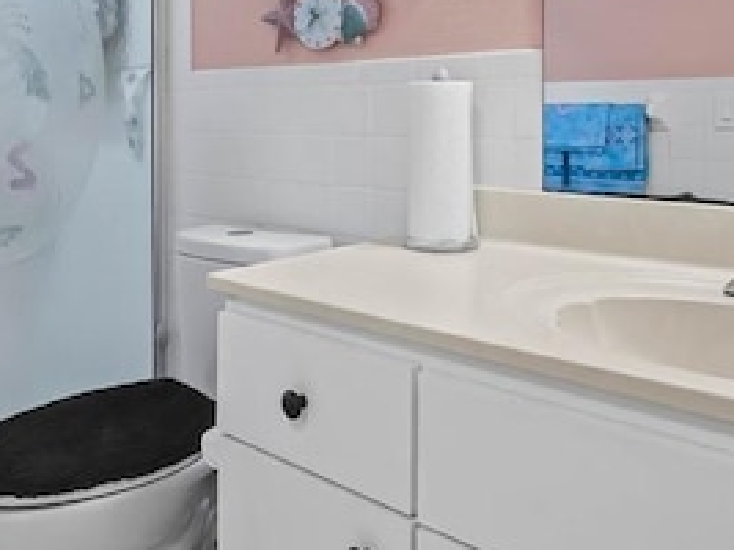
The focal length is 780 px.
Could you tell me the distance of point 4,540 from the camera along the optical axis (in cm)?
132

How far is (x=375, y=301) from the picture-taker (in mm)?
1029

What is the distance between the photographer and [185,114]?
6.77ft

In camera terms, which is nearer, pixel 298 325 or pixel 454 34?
pixel 298 325

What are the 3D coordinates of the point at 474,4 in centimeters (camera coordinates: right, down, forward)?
(21, -54, 149)

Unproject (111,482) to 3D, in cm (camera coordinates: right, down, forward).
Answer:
(-43, 33, 135)

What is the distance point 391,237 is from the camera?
5.47ft

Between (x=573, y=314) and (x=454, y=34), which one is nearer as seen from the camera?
(x=573, y=314)

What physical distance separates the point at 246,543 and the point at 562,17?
1002mm

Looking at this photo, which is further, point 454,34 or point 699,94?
point 454,34

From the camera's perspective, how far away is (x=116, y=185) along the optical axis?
2035mm

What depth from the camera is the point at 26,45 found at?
1.78 m

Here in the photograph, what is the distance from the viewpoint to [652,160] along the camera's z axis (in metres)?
1.31

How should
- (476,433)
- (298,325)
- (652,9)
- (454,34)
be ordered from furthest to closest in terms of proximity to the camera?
(454,34)
(652,9)
(298,325)
(476,433)

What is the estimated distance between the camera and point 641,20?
1280 millimetres

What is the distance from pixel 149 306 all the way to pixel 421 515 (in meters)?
1.40

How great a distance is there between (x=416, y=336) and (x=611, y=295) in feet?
1.10

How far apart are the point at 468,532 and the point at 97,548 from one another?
73cm

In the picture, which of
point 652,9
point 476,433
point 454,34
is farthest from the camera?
point 454,34

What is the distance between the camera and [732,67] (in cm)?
120

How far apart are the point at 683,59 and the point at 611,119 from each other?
15cm

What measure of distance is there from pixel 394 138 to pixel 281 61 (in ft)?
1.27

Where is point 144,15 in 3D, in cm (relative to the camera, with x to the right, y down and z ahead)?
(-61, -71, 202)
